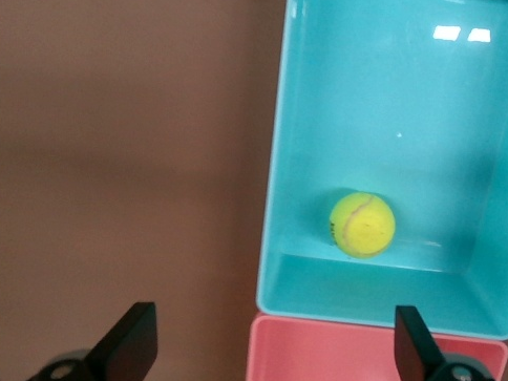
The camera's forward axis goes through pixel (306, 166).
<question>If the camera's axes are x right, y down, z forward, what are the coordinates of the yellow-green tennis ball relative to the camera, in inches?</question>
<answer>[2.1, 2.0, 15.3]</answer>
